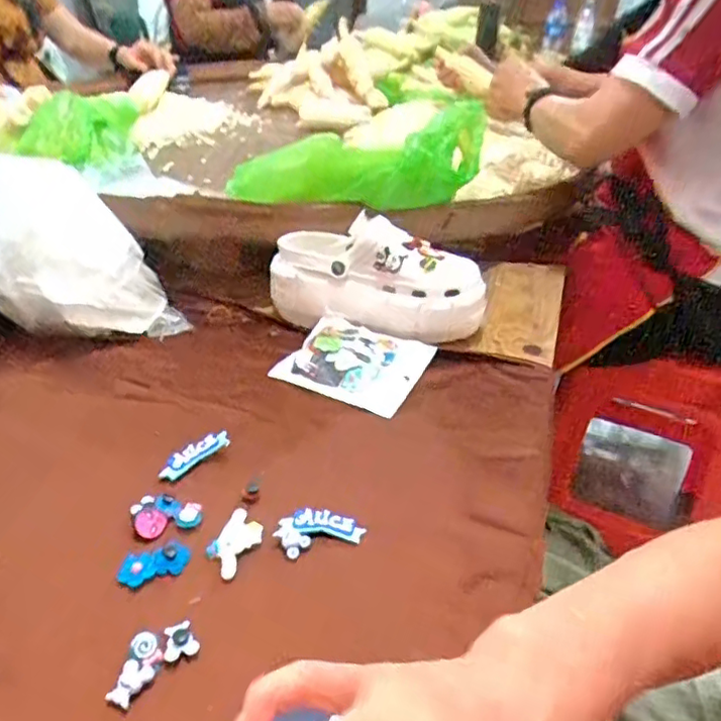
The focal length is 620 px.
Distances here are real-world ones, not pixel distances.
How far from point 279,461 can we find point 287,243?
28.5cm

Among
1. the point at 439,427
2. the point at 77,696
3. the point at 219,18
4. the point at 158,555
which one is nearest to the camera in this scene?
the point at 77,696

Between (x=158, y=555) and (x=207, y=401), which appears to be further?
(x=207, y=401)

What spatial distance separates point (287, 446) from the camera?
55.2 centimetres

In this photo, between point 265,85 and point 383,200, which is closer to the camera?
point 383,200

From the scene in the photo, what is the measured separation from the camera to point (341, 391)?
2.026 ft

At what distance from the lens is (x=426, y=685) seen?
0.235 m

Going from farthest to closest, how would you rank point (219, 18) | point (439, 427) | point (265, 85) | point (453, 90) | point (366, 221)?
point (219, 18) > point (265, 85) > point (453, 90) > point (366, 221) > point (439, 427)

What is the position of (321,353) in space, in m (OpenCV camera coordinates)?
(-0.041, -0.007, 0.644)

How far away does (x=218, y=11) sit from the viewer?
185.8 centimetres

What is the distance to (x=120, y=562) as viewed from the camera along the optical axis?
0.441 metres

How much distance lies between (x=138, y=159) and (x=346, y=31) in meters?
0.738

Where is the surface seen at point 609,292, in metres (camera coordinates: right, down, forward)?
(0.366, -0.100, 0.906)

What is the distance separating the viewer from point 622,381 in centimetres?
95.8

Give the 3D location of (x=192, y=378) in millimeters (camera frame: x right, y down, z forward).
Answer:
(-178, 19, 653)

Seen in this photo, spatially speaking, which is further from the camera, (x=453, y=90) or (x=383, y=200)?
(x=453, y=90)

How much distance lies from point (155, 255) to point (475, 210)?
40.2cm

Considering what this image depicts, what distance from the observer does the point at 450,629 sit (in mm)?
410

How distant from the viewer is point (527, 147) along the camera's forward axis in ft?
4.605

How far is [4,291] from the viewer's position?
2.113ft

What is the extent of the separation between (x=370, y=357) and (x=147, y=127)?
0.938m

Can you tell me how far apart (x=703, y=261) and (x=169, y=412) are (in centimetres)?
74.5

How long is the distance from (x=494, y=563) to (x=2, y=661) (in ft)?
1.081
